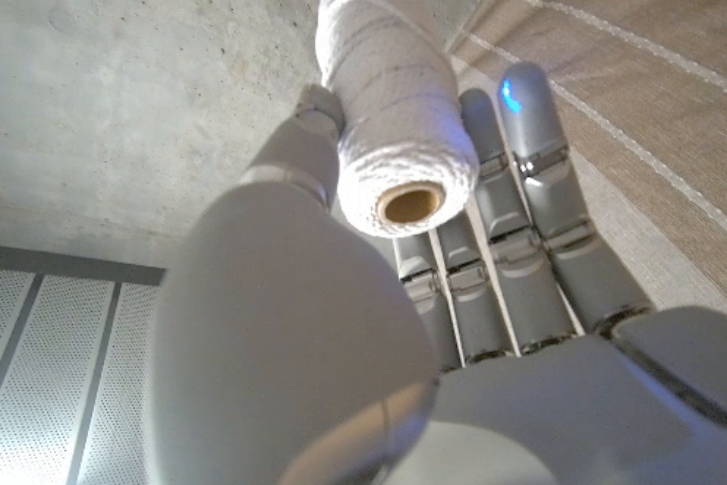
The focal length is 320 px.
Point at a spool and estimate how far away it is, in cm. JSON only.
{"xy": [396, 125], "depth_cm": 10.3}
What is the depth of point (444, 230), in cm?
13.8
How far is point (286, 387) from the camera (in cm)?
4.8
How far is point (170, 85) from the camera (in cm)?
81.4
